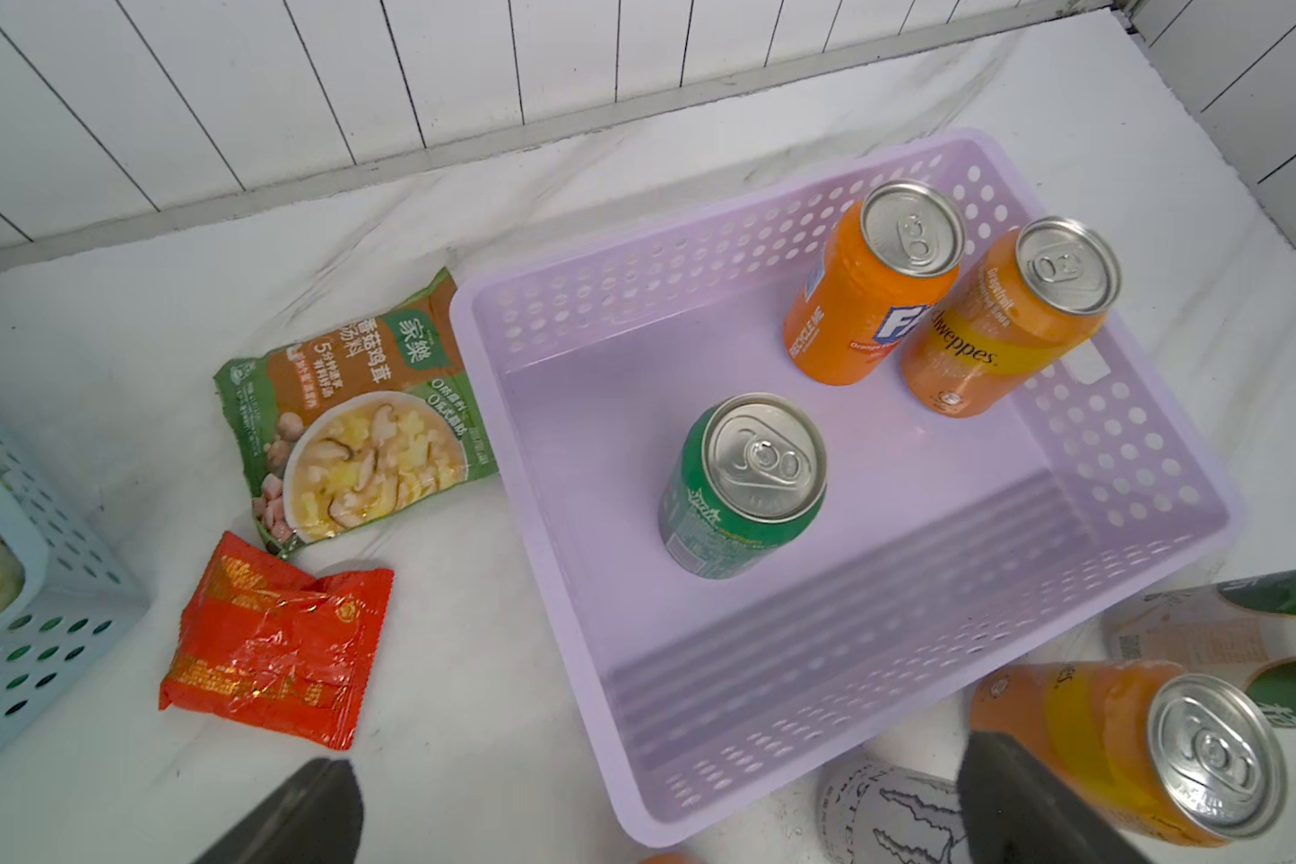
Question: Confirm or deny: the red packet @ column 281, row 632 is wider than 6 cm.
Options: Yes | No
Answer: Yes

